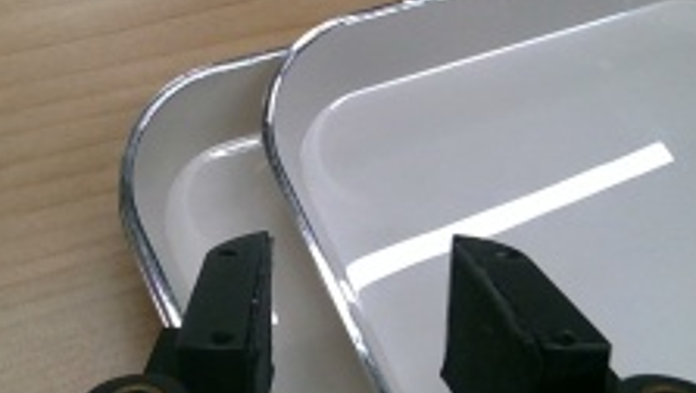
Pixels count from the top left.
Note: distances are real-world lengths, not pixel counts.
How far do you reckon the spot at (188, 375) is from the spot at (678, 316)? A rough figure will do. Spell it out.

Thirteen centimetres.

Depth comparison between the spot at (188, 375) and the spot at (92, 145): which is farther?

The spot at (92, 145).

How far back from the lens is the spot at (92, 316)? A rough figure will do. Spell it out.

Thirteen centimetres.

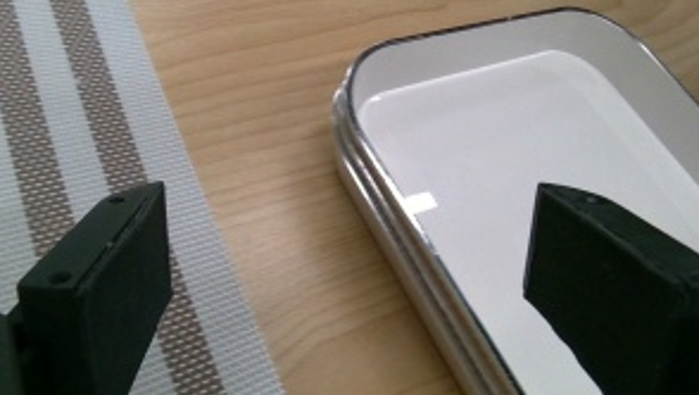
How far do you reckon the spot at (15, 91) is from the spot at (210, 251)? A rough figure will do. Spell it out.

Eight centimetres.

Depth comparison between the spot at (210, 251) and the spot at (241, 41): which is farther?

The spot at (241, 41).

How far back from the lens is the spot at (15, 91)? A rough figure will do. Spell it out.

Fifteen centimetres.

